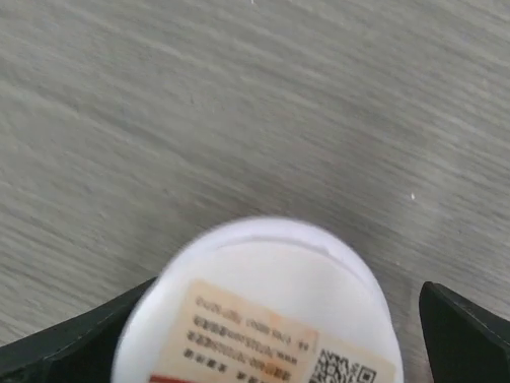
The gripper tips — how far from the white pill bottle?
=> 9.2 centimetres
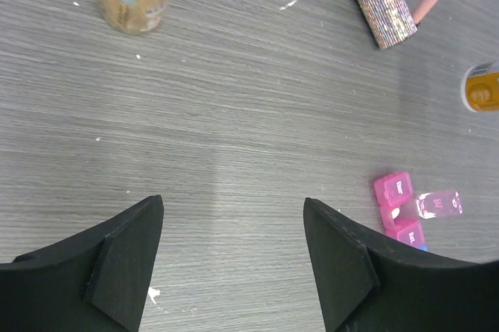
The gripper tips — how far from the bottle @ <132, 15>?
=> 15.5 centimetres
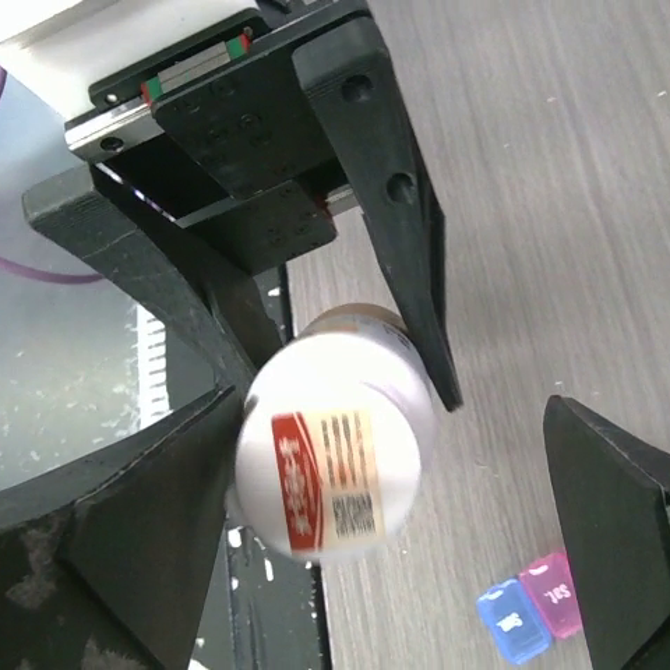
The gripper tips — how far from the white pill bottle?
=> 2.2 centimetres
